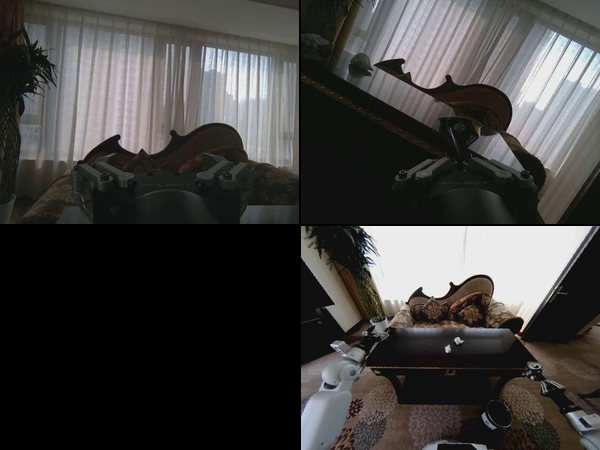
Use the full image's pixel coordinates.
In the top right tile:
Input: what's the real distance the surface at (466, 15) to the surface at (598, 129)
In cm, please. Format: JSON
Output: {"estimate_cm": 207.5}
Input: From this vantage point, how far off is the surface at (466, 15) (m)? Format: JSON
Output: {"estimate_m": 2.488}
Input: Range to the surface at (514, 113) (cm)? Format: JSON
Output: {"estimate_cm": 254.3}
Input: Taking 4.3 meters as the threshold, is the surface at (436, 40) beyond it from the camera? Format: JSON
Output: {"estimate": false}
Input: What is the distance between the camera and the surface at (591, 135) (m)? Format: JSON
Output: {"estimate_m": 1.870}
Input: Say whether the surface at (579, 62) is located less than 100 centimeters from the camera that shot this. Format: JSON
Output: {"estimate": false}
